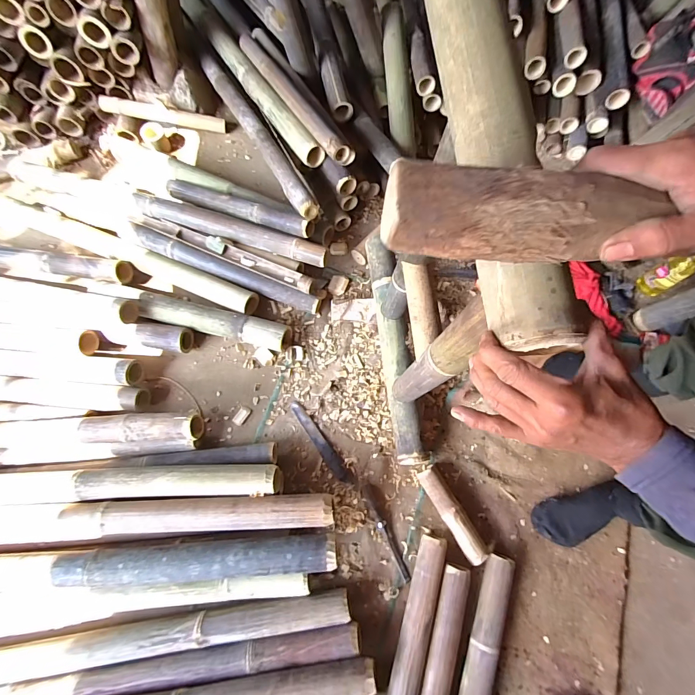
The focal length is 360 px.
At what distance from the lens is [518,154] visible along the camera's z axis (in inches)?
12.83

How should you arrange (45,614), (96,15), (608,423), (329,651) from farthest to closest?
1. (96,15)
2. (45,614)
3. (329,651)
4. (608,423)

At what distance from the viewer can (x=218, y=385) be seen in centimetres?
101.9

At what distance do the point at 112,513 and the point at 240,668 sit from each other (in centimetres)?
42.8

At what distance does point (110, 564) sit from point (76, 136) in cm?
140.8

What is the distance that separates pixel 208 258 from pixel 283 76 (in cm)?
58.3

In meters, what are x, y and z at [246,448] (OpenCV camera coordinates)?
(-0.254, 0.254, 0.901)

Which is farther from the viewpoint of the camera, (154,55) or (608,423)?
(154,55)

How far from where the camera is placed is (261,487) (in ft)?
2.67

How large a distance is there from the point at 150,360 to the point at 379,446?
0.70m

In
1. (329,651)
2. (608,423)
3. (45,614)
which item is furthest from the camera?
(45,614)

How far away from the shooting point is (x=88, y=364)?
99.0cm

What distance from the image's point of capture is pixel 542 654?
77.3 centimetres

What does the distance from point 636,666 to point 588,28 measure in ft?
5.54

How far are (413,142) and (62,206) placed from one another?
117.0 cm

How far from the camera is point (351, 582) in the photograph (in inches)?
33.31

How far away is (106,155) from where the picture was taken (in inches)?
51.12

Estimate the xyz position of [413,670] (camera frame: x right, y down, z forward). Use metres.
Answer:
(0.137, 0.674, 0.746)

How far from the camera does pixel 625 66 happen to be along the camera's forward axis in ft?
3.37

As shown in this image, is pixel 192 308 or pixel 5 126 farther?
pixel 5 126

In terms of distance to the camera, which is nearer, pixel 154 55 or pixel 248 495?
pixel 248 495

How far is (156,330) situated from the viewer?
39.60 inches

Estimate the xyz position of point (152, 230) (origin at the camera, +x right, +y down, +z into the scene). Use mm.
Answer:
(-589, -353, 1081)
